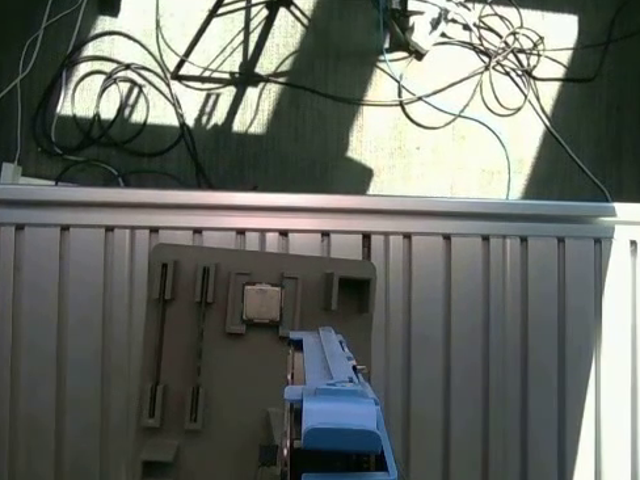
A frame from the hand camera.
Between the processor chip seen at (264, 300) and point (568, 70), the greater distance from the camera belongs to point (568, 70).
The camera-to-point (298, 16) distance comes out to 1.40 m.
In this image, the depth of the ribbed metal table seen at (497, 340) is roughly 0.51 m.
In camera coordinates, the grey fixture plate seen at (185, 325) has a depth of 0.46 m.
